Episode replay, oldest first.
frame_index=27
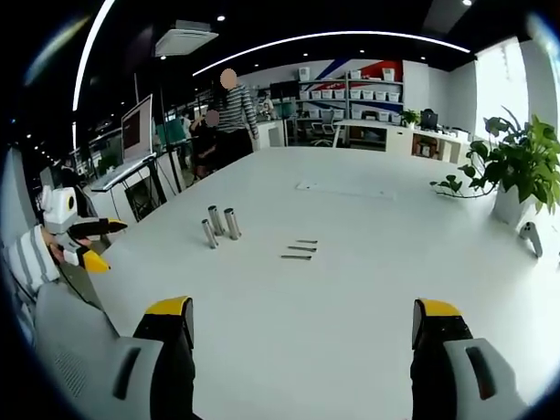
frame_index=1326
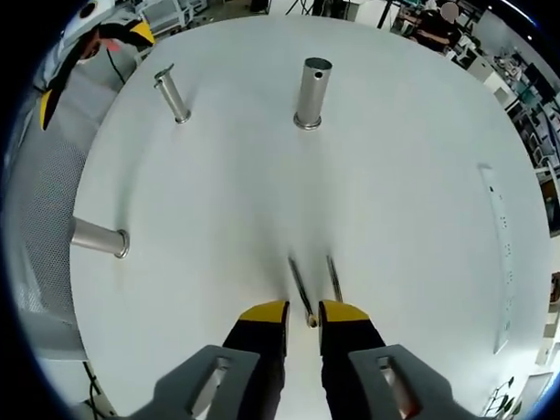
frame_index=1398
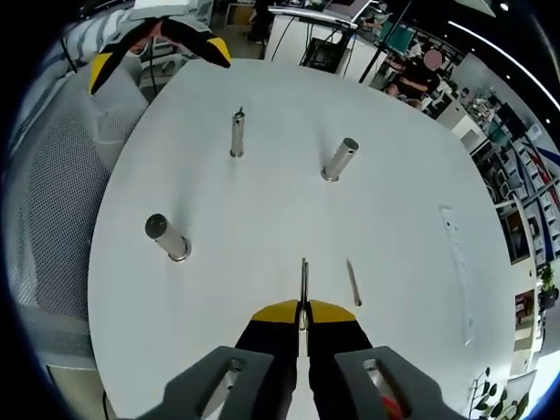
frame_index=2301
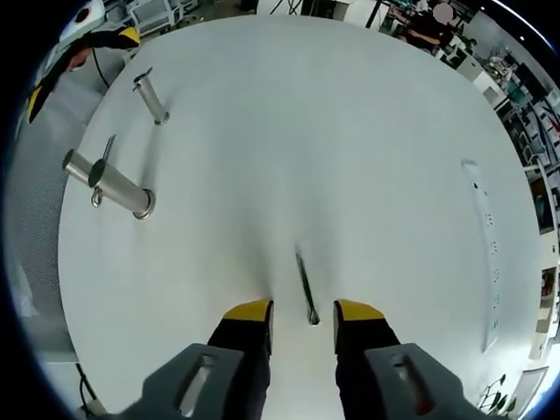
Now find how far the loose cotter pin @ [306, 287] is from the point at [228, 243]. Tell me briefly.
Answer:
62 mm
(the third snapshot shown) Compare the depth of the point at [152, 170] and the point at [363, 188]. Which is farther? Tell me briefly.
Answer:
The point at [363, 188] is the farther one.
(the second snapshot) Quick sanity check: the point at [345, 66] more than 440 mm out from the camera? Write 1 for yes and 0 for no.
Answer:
0
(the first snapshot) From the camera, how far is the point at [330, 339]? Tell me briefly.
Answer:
The depth is 190 mm.
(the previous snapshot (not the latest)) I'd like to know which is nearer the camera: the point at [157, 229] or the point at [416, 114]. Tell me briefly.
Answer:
Should be the point at [157, 229].
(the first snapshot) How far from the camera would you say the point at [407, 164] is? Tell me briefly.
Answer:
About 728 mm from the camera.
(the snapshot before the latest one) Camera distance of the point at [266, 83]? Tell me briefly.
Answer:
349 mm.
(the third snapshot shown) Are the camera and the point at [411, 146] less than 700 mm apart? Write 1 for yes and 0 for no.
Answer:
1
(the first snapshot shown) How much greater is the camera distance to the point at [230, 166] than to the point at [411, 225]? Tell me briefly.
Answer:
Something like 551 mm.
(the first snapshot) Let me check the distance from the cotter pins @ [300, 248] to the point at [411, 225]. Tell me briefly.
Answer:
Around 253 mm.
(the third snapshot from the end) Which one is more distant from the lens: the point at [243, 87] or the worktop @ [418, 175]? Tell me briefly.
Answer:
The point at [243, 87] is more distant.
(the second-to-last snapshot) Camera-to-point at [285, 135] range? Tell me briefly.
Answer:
About 279 mm.
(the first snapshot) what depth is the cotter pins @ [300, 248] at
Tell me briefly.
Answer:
About 345 mm.
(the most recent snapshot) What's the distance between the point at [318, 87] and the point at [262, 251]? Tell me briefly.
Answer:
My estimate is 183 mm.
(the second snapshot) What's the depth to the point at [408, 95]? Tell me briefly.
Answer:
It's about 188 mm away.
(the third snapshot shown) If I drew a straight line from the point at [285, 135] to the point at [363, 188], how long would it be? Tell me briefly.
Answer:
The distance is about 141 mm.
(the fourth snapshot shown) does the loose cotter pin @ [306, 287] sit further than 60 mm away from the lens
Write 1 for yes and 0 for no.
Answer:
1
